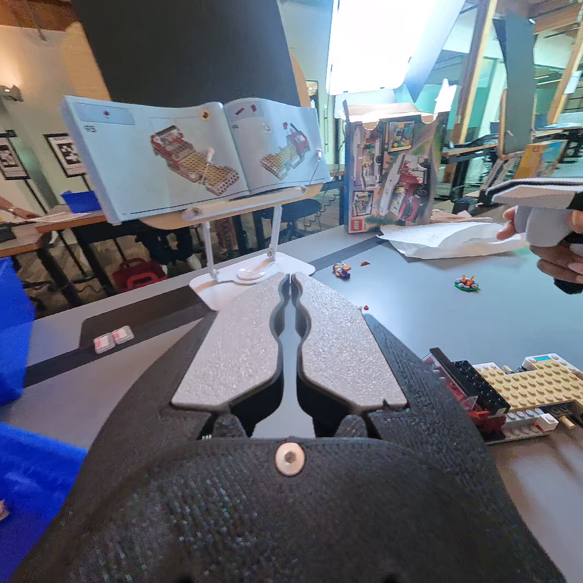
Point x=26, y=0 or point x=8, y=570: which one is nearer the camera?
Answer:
Point x=8, y=570
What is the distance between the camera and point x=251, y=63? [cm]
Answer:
37.1 cm
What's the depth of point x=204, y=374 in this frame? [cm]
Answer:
7.2 cm
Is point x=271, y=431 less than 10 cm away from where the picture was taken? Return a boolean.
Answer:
False
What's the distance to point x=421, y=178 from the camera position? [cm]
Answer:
61.1 cm
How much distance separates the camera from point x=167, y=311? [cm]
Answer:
42.1 cm
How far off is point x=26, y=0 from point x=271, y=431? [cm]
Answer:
660.9 cm
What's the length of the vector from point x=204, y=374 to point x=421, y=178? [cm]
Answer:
71.3 cm
